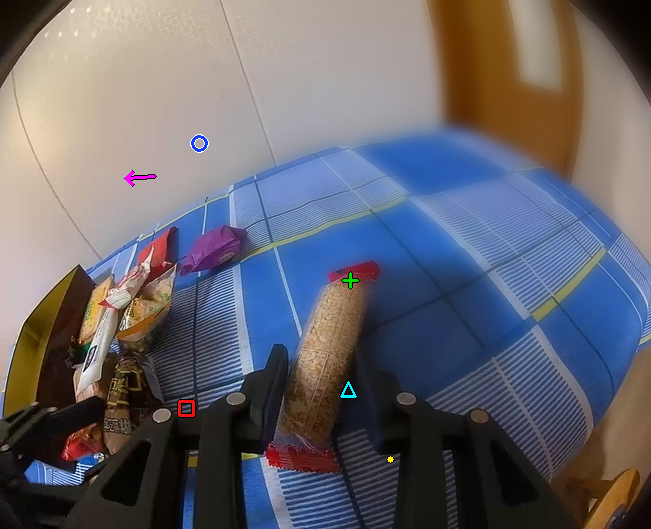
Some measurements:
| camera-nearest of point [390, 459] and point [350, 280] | point [390, 459] |
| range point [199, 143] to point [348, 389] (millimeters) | 389 |
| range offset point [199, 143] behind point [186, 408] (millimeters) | 179 |
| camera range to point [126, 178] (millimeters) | 293 |
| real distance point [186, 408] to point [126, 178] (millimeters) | 379 |
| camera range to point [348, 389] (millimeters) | 125 |
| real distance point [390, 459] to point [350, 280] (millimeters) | 97 |
